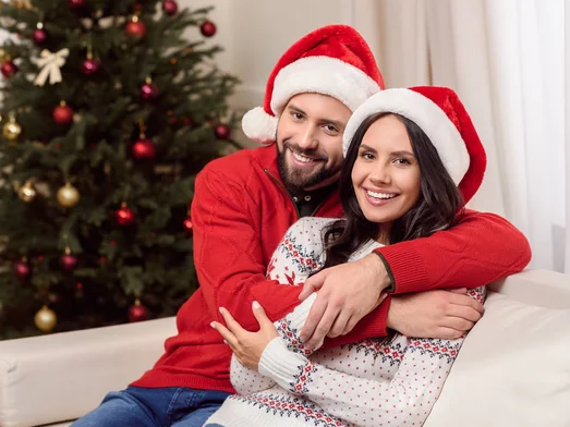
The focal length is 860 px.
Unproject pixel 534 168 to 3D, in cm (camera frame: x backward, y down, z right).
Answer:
(-244, -13, 71)

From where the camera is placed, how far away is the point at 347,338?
5.50ft

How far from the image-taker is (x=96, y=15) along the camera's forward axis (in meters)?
3.40

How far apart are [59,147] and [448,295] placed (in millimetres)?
2006

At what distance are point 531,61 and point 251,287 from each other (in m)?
1.16

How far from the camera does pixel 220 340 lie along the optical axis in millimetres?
1993

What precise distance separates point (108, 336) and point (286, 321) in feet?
2.93

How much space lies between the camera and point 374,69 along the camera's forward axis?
2116 mm

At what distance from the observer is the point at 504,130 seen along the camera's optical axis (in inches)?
97.5

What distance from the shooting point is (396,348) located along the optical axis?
1674mm

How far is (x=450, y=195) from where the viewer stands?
1.73m

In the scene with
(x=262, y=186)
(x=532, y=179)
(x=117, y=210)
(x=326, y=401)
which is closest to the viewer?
(x=326, y=401)

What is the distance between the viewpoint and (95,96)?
326cm

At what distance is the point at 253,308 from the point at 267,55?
2558 mm

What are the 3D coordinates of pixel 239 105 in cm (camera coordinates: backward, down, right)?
(-431, -54, -23)

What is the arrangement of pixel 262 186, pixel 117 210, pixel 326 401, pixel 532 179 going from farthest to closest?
1. pixel 117 210
2. pixel 532 179
3. pixel 262 186
4. pixel 326 401

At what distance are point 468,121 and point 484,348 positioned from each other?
0.49 m

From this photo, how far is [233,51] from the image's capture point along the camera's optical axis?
176 inches

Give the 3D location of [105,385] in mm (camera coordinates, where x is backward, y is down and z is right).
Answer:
(-2357, 470, -493)

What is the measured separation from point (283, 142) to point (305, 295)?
50 centimetres

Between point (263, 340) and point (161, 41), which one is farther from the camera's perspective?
point (161, 41)

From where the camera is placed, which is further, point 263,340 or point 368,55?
point 368,55
